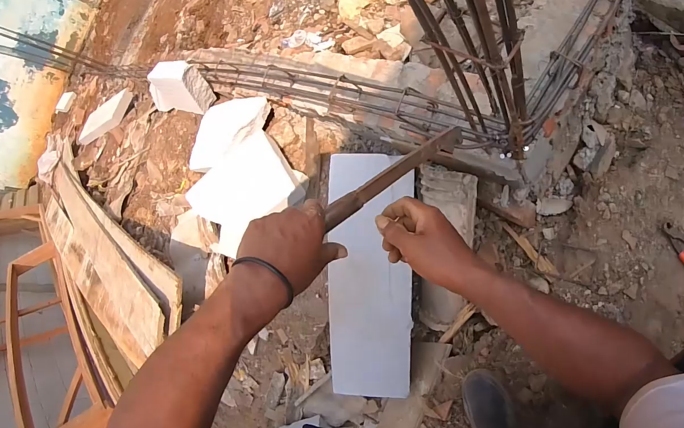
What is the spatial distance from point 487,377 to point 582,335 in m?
0.409

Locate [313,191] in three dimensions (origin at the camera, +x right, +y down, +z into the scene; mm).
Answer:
(-79, -62, 947)

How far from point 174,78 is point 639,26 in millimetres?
1366

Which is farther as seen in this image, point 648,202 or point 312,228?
point 648,202

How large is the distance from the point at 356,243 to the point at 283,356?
475 mm

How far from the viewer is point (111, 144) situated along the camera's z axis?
1.657 metres

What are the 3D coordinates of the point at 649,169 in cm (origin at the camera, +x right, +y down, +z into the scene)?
(61.6, -11.0, 50.6)

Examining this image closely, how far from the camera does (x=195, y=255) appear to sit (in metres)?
1.052

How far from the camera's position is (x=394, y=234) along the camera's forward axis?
394mm

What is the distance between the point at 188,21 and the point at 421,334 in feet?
5.445

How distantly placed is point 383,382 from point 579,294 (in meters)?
0.505

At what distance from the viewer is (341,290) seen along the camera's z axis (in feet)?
2.640

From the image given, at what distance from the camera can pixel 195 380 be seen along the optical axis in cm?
23.9

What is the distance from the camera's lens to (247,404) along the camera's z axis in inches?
42.00

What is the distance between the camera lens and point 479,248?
0.834m

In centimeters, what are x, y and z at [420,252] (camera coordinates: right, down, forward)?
(8.5, 4.2, 37.2)

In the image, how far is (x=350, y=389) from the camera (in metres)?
0.821

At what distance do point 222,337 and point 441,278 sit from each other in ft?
0.760

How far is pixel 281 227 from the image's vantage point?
35.1cm
